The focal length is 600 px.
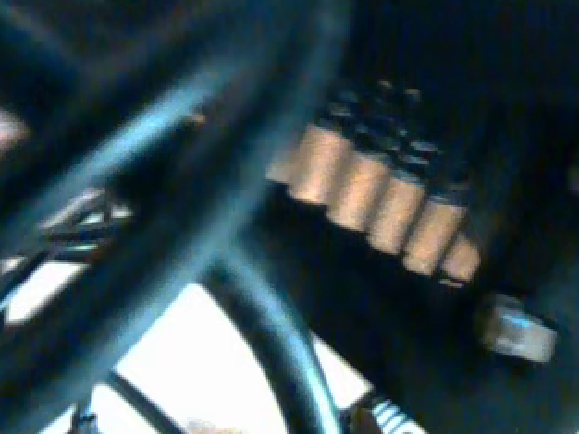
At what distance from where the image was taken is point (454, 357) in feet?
0.215

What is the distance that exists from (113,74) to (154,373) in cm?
39.0

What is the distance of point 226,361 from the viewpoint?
47.3 cm

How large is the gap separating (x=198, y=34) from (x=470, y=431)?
0.051m

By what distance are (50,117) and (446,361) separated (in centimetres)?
4.8

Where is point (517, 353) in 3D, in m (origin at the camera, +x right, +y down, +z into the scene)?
(0.025, 0.015, 0.062)

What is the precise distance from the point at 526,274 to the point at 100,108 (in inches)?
1.76

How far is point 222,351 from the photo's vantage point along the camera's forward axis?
470 millimetres

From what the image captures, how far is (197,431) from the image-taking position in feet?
1.507

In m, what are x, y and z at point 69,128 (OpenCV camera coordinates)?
(-0.020, -0.008, 0.058)

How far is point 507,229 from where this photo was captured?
0.059m

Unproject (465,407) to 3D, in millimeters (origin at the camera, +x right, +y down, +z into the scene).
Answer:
(20, 22, 66)

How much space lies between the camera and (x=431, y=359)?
6.6 centimetres

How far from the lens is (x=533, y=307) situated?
0.060m

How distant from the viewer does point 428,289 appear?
0.218 ft

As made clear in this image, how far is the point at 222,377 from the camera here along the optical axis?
472mm

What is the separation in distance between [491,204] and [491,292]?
1.0 cm
